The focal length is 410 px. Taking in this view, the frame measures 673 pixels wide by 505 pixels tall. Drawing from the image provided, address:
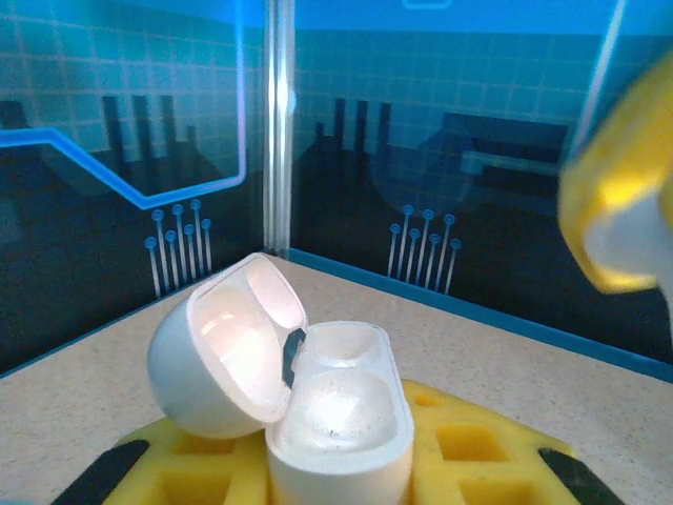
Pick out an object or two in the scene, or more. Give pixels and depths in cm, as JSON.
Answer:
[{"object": "white charging case", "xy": [339, 416], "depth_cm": 6.2}]

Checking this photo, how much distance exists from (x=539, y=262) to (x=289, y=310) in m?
0.61

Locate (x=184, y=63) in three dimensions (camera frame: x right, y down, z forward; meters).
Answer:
(-0.220, -0.272, 0.588)

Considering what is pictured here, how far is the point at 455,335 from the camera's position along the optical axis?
1.939 feet

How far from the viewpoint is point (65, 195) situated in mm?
495

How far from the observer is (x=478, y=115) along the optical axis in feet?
1.96

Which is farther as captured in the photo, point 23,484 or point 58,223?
point 58,223

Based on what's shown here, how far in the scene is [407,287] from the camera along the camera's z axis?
2.441 ft

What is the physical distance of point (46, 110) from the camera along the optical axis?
0.46 m

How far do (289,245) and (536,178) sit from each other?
1.591ft

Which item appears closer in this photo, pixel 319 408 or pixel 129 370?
pixel 319 408

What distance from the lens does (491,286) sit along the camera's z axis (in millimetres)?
668

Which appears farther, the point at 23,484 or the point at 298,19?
the point at 298,19

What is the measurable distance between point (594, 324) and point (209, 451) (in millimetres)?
680

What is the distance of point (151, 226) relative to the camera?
0.61 meters

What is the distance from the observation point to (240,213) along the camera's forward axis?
0.77 metres

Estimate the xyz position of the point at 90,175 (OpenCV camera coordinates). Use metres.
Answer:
(-0.313, -0.098, 0.517)

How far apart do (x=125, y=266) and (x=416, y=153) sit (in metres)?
0.48
